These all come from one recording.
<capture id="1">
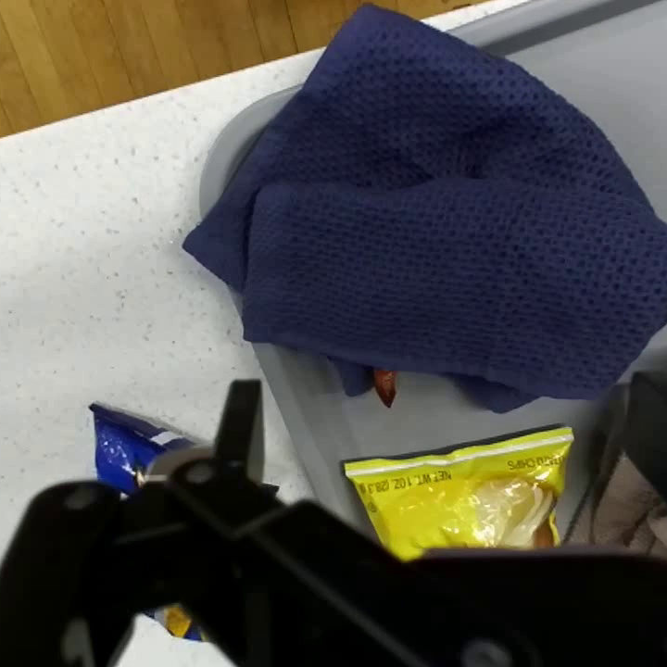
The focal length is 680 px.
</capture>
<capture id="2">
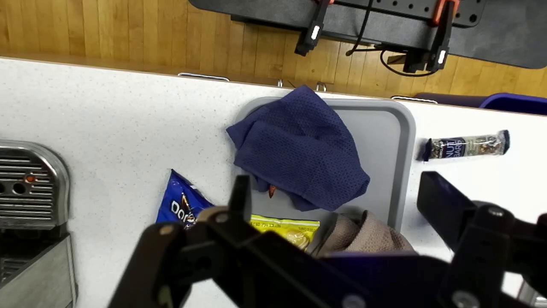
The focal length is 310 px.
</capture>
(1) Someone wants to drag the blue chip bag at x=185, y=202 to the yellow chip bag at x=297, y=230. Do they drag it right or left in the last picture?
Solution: right
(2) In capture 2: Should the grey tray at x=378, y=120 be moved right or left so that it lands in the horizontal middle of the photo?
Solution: left
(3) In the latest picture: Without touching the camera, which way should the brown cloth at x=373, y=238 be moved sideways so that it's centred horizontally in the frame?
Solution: left
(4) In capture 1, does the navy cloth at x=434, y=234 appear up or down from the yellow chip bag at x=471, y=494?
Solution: up
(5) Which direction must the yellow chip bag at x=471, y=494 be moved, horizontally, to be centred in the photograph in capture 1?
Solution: left
